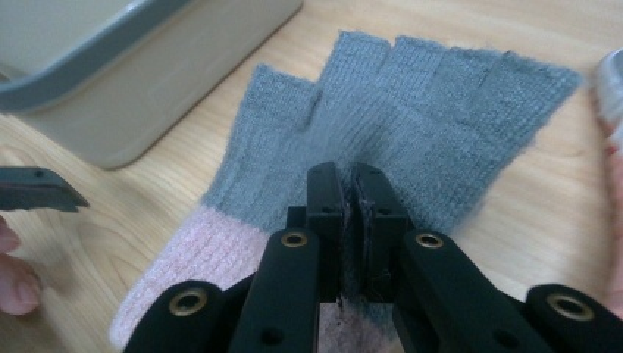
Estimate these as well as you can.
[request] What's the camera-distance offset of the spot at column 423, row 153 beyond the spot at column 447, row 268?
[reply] 1.6 inches
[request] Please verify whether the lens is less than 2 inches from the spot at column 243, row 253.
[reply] no
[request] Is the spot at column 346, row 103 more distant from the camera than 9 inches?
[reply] no
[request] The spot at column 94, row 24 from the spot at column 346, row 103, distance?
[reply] 13.3 inches
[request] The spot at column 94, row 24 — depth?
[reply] 12.7 inches
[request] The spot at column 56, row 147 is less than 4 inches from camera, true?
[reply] no
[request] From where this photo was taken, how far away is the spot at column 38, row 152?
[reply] 9.9 inches
